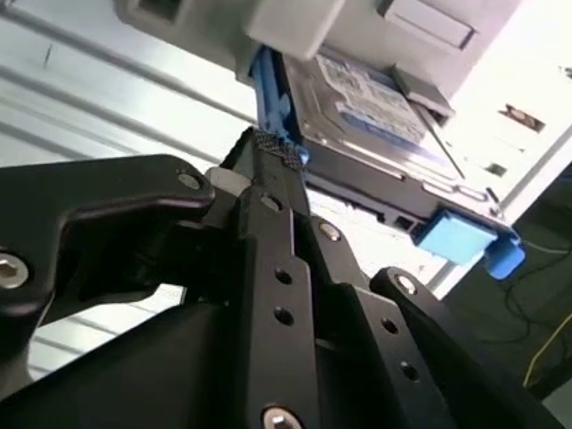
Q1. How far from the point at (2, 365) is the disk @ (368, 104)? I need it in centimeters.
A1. 23.6 cm

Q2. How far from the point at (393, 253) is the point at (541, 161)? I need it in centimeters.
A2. 12.6 cm

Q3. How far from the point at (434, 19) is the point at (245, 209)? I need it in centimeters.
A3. 25.5 cm

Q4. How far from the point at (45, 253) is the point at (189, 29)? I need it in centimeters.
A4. 27.6 cm

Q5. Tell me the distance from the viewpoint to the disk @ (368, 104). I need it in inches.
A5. 10.9 in

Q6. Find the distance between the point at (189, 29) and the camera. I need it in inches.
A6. 12.6 in

